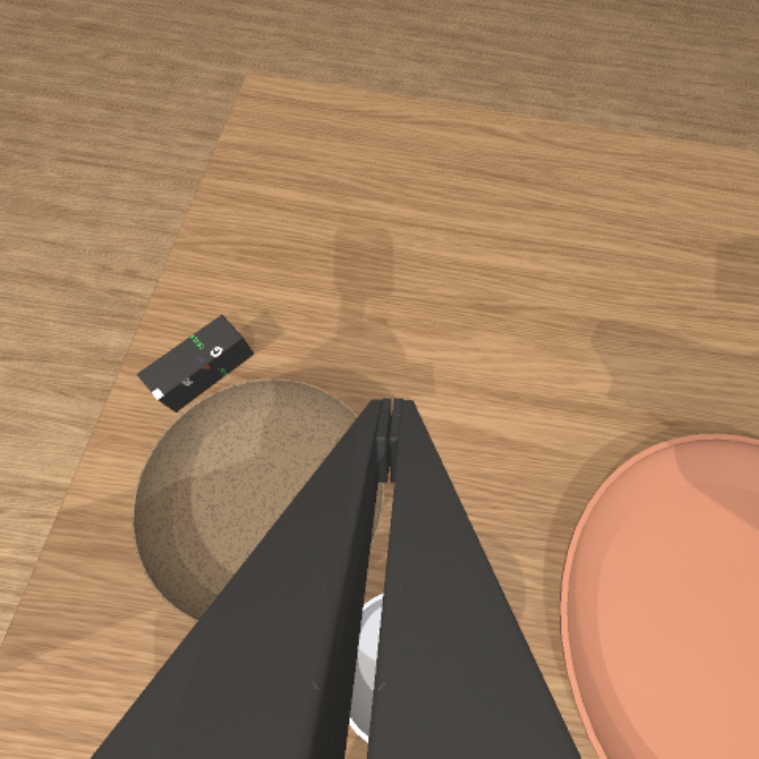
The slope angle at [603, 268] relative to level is 0°.
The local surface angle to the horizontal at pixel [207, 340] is 0°.
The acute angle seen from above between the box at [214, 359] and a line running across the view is 42°.
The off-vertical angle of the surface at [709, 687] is 90°.
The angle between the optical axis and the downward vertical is 22°.
